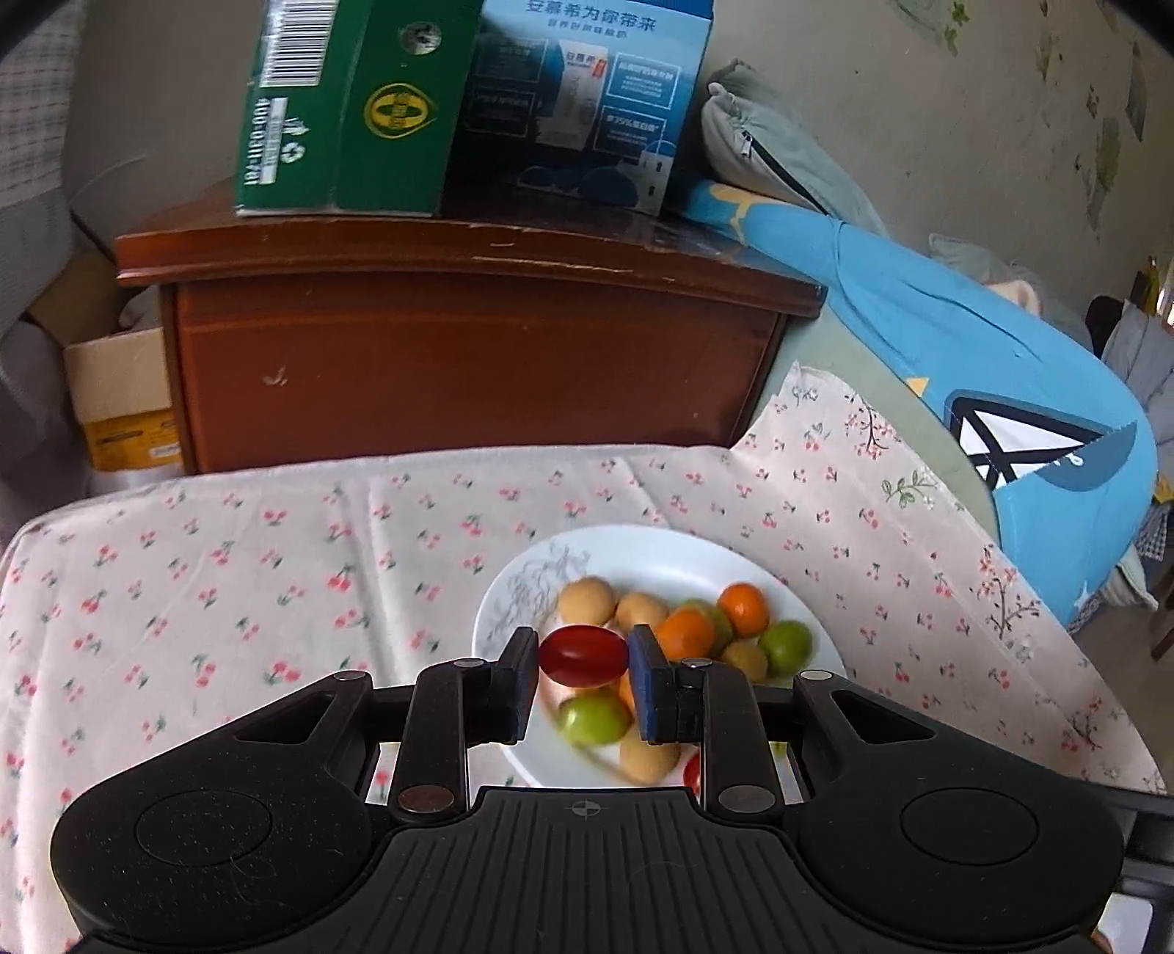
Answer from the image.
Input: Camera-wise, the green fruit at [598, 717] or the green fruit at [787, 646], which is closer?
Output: The green fruit at [598, 717] is closer to the camera.
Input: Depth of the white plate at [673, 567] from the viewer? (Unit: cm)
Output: It's 33.5cm away.
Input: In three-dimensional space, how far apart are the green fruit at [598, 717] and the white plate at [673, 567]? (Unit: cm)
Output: 13.2cm or so.
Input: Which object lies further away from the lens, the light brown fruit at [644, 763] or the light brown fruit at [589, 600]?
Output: The farther one is the light brown fruit at [589, 600].
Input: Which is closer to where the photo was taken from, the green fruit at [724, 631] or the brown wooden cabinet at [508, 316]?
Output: That's the green fruit.
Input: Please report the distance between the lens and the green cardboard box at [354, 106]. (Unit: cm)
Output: I'd estimate 20.1cm.
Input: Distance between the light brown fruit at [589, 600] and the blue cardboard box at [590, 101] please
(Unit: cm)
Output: Around 47.6cm.
